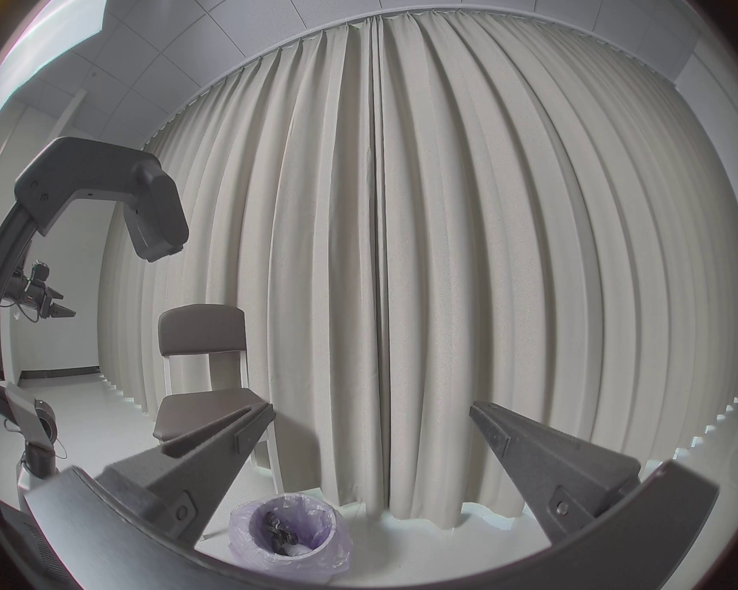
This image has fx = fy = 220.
the surface at <360, 498> z-depth (mm): 641
distance camera to the surface at <459, 151> (mm): 602
the surface at <313, 170> range from camera (mm): 798
camera range to the surface at <550, 254> (mm): 498
relative depth the surface at <322, 256> wrt the surface at <374, 295> (mm): 95
the surface at <489, 351> z-depth (mm): 565
